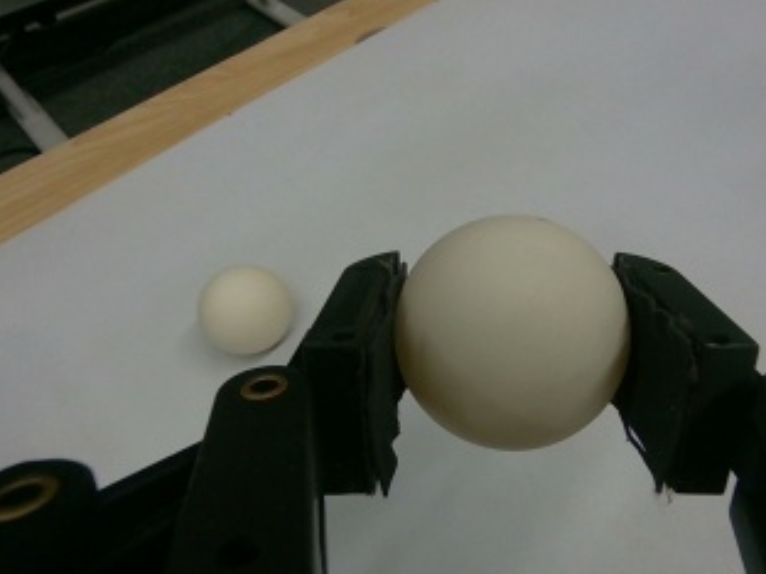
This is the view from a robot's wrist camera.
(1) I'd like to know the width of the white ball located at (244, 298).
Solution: 3.8 cm
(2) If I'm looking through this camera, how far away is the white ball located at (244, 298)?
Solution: 22.4 cm
